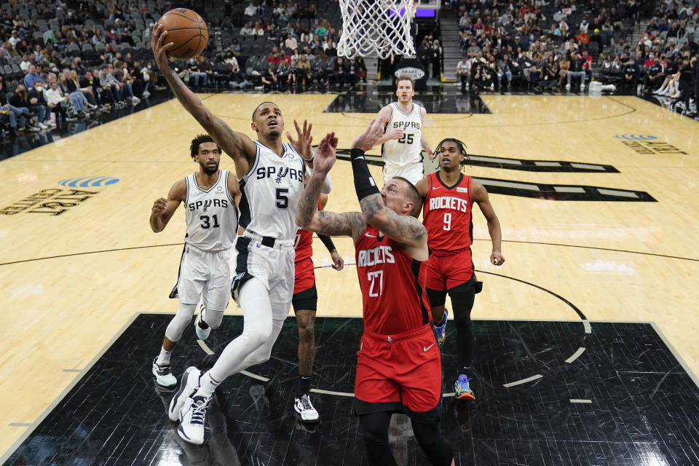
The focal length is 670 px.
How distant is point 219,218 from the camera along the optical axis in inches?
196

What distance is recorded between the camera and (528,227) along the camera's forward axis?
341 inches

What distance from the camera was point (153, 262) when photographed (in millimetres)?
7512

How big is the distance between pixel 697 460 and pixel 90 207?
8278 mm

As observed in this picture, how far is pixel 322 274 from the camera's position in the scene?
7203mm

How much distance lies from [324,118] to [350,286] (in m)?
11.0

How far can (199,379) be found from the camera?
172 inches

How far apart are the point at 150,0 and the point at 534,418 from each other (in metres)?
28.6

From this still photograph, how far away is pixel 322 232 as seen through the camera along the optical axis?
3.48 meters

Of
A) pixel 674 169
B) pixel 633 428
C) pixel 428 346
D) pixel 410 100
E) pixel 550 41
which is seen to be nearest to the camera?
pixel 428 346

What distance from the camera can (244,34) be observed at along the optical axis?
2723 cm

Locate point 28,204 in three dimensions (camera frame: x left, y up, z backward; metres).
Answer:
(4.68, 0.41, -9.78)

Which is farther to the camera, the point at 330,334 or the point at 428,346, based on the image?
the point at 330,334

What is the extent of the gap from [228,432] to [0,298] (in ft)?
11.5

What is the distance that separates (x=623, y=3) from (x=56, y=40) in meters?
23.0

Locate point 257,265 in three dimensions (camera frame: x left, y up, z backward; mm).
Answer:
(584, -205, -4250)

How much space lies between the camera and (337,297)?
6598 millimetres

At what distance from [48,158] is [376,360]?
11133 millimetres

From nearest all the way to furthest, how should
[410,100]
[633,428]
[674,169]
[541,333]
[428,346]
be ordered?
[428,346], [633,428], [541,333], [410,100], [674,169]

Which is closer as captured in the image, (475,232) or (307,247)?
(307,247)

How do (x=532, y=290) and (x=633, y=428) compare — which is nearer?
(x=633, y=428)

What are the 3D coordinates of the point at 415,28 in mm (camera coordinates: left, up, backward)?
(-1178, 3652, -11992)

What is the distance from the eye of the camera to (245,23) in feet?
92.5
